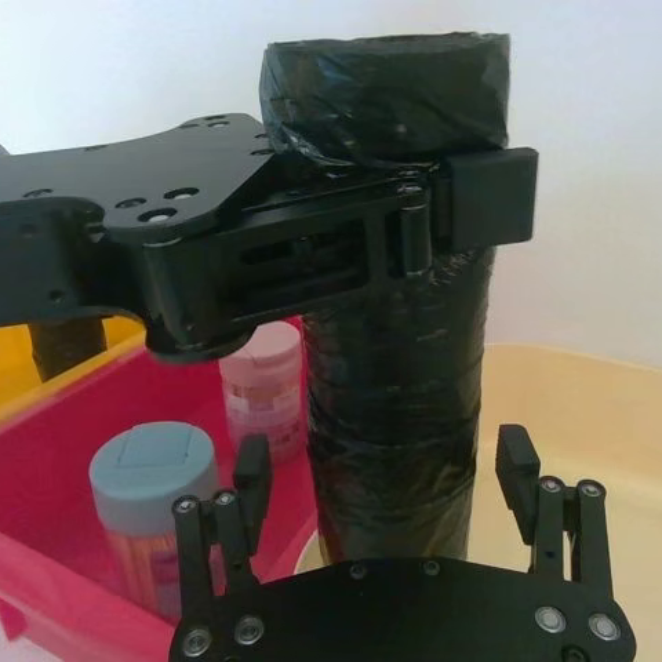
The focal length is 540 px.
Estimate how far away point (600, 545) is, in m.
0.117
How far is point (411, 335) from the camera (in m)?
0.119
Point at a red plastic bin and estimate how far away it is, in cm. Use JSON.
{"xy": [8, 513], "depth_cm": 26.8}
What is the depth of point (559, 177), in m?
0.345
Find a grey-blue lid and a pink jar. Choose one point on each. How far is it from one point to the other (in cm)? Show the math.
Grey-blue lid: at (156, 462), depth: about 22.0 cm
Pink jar: at (262, 373), depth: about 30.7 cm
Gap across the image: about 4.1 cm
Depth gap = 30.7 - 22.0 = 8.7 cm
Straight-line distance = sqrt(gap across the image^2 + depth gap^2) = sqrt(4.1^2 + 8.7^2) = 9.6 cm
